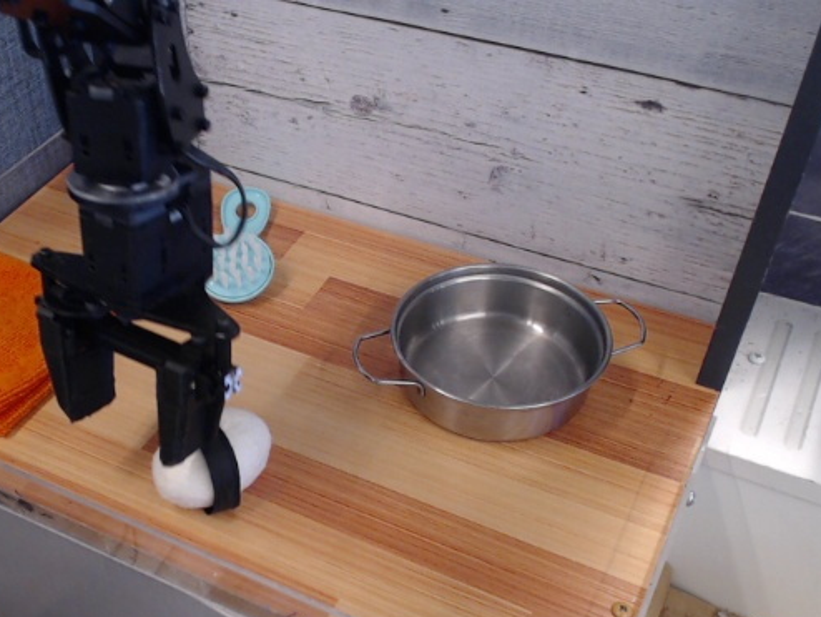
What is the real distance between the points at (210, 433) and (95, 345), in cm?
6.4
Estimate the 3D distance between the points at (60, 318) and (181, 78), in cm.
11.1
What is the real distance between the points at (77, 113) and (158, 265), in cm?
6.2
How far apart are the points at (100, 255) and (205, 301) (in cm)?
4.2
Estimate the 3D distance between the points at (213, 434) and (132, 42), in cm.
15.7
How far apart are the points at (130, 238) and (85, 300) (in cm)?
6.3
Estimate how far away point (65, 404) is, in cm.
42.8
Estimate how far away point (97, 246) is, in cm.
37.4
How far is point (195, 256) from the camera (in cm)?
39.4
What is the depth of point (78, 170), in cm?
35.8
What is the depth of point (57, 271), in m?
0.402
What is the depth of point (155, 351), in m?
0.389
